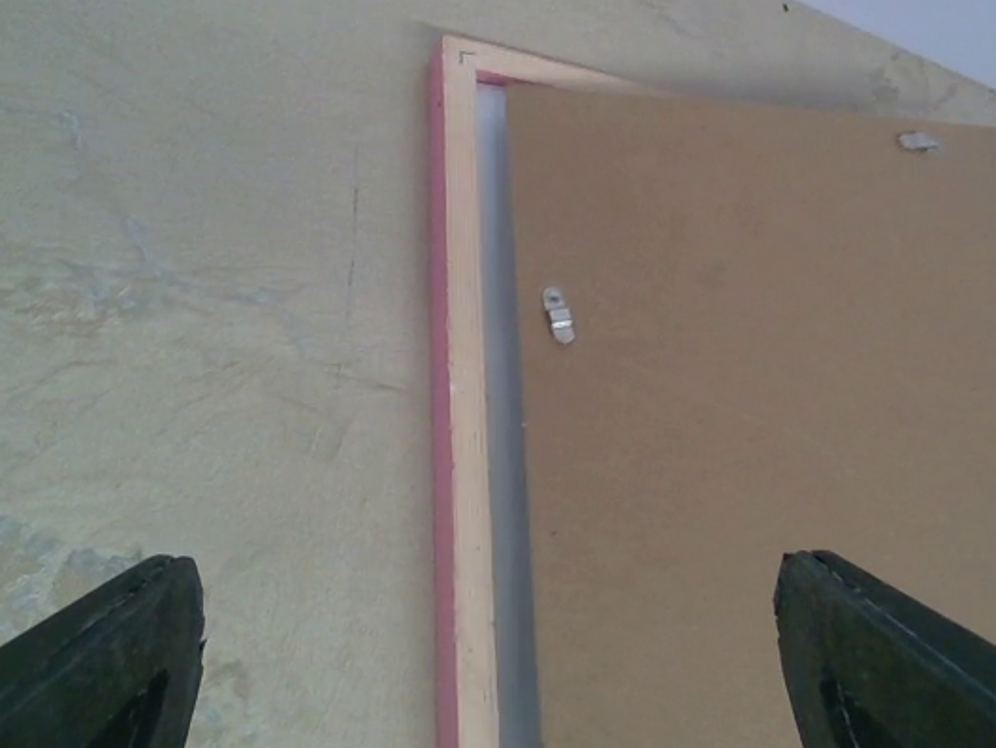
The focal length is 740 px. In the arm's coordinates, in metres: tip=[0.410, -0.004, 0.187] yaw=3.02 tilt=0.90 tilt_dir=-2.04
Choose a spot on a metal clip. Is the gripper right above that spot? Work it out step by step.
Metal clip: at (554, 300)
Going straight down, the gripper lands at: (287, 618)
Gap right in the image: about 0.085 m
Gap up in the image: about 0.113 m
Image right, in the arm's axes = (cos(yaw), sin(yaw)) = (cos(3.02), sin(3.02)) = (-0.993, 0.121)
Image up, in the arm's axes = (-sin(yaw), cos(yaw)) = (-0.121, -0.993)
Move = gap right * image right + gap up * image up = 0.085 * (-0.993, 0.121) + 0.113 * (-0.121, -0.993) = (-0.098, -0.102) m
Goal = tip + move = (0.410, -0.004) + (-0.098, -0.102) = (0.312, -0.106) m
Distance to move = sqrt((-0.098)^2 + (-0.102)^2) = 0.141 m
Lined up (within 0.02 m)? 0.141 >= 0.02, so no
